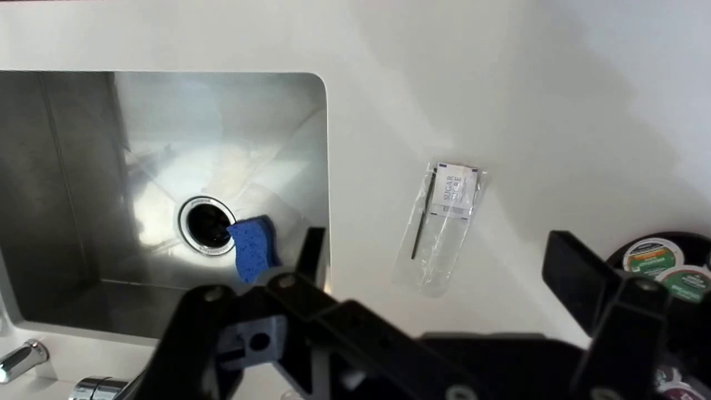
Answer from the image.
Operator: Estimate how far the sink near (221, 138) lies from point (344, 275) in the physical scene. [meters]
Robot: 0.339 meters
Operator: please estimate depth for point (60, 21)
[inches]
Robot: 19.5 inches
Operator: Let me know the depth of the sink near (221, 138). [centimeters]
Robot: 69.8 centimeters
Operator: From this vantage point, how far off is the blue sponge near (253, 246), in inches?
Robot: 28.7 inches
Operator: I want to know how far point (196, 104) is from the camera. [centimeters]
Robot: 68.7 centimeters
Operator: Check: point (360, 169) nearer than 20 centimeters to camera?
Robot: no
